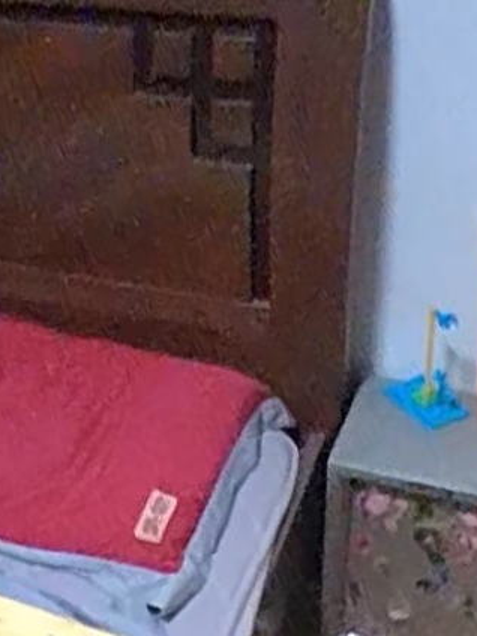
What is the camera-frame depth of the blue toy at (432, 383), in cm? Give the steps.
Edge pixels: (433, 308), (433, 429)
Physical size across the view ≈ 17.9 cm
Size in pixels = 429 - 308 = 121 px
Focal length ≈ 1040 px
Depth = focal length * physical size / size in pixels = 1040 * 17.9 / 121 = 153.9 cm
